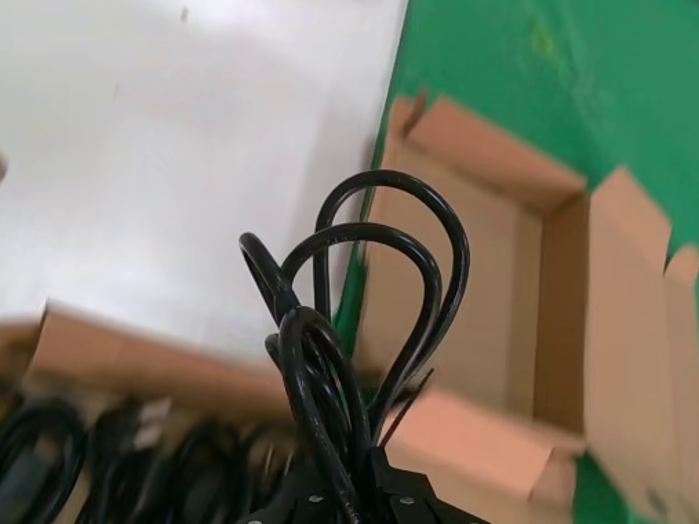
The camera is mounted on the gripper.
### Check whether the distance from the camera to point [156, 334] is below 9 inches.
Nope

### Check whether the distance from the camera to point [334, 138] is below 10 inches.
Nope

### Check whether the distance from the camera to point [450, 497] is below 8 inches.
Nope

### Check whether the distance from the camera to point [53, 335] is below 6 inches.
Nope

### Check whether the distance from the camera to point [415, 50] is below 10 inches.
Nope

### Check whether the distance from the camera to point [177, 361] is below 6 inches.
Nope

